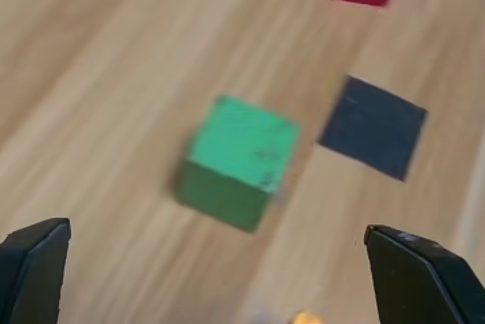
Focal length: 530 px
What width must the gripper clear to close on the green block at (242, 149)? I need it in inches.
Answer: 1.5 in
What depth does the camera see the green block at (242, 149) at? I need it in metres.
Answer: 0.220 m
